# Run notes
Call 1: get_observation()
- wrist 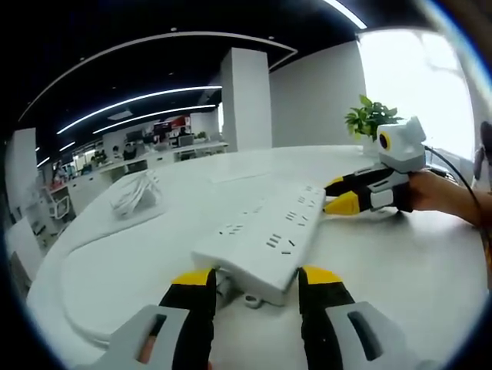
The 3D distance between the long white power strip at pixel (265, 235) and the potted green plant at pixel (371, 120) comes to 35.5 inches.
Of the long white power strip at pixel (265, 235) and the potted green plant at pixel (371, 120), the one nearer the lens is the long white power strip.
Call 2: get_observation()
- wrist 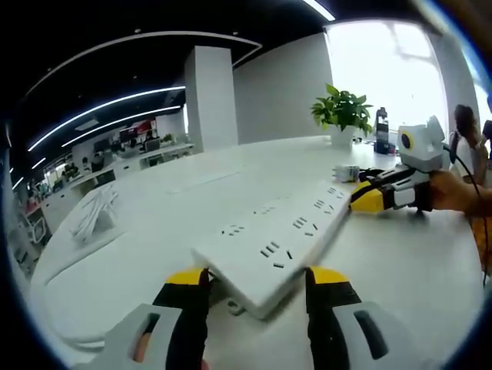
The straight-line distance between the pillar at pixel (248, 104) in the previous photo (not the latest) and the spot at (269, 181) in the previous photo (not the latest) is 99.3 inches.
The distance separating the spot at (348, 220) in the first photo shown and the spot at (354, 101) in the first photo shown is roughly 100.8 inches.
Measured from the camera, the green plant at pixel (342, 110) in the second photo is 26.7 inches away.
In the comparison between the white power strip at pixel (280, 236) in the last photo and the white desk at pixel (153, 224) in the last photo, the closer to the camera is the white power strip.
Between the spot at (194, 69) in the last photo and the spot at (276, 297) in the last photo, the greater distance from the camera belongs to the spot at (194, 69) in the last photo.
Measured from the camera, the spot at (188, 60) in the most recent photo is 80.2 inches away.
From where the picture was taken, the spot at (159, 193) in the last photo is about 13.4 inches away.
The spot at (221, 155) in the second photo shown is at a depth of 27.9 inches.
